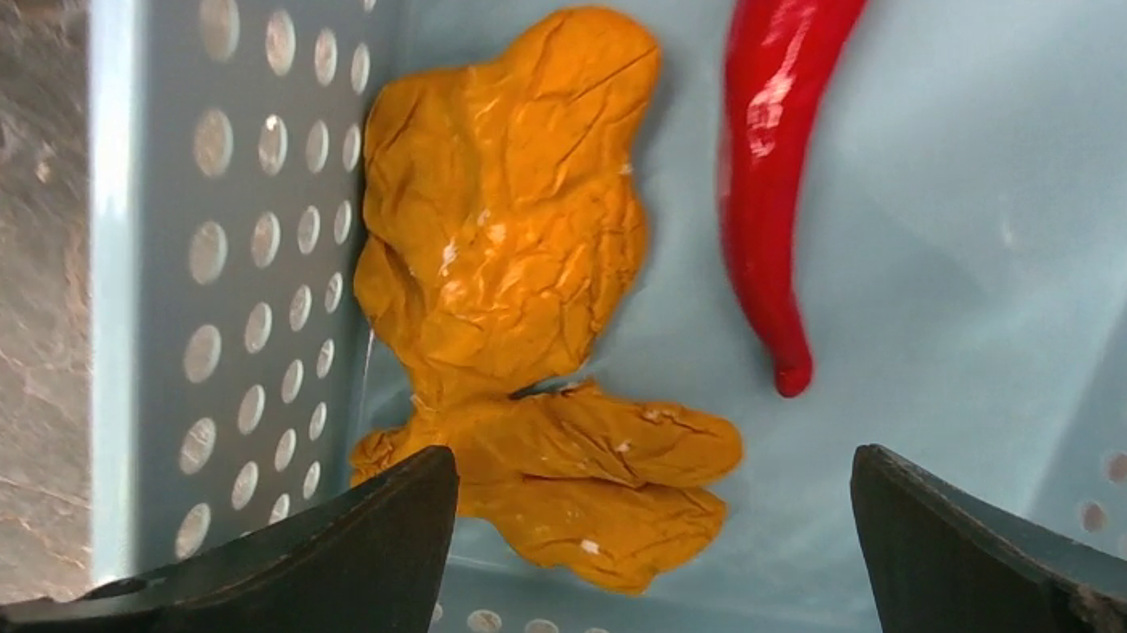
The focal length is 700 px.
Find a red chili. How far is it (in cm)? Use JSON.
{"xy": [761, 63], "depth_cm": 13.7}
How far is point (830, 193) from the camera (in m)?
0.168
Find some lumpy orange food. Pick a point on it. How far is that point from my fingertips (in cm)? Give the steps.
Where the fingertips would meet: at (653, 456), depth ≈ 15.0 cm
Lumpy orange food: at (505, 214), depth ≈ 14.0 cm
Forward = object depth - fingertip depth = 14.0 - 15.0 = -1.0 cm
Right of the fingertips ≈ -3.0 cm
Down from the fingertips ≈ -5.0 cm
Total distance = sqrt(forward^2 + right^2 + down^2) = sqrt((-1.0)^2 + (-3.0)^2 + (-5.0)^2) = 5.9 cm
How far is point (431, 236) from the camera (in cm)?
14.0
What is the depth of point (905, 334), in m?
0.181
